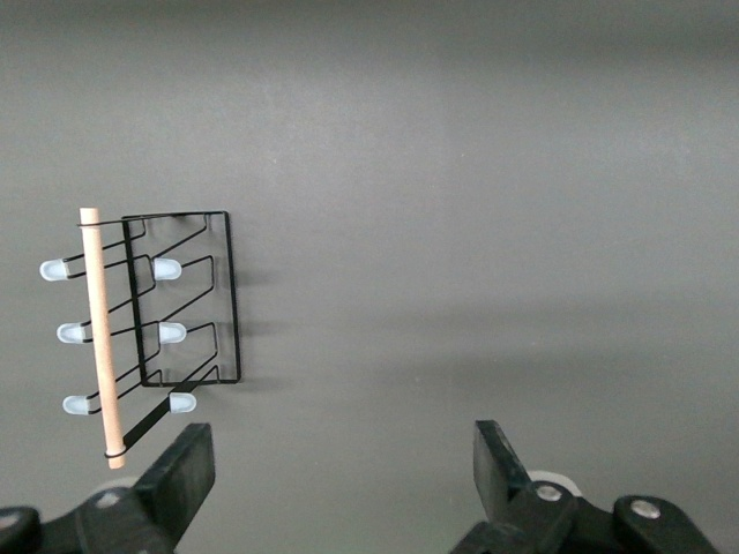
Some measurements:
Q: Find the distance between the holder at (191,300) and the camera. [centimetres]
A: I'd estimate 57.6 cm.
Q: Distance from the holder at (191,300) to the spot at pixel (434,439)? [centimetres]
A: Straight line: 37.1 cm.
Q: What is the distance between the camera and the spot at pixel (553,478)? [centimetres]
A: Looks like 60.4 cm.
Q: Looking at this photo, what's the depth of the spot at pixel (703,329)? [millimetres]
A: About 574 mm.
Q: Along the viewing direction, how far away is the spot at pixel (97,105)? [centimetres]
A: That's 54.1 cm.
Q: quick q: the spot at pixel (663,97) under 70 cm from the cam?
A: Yep.
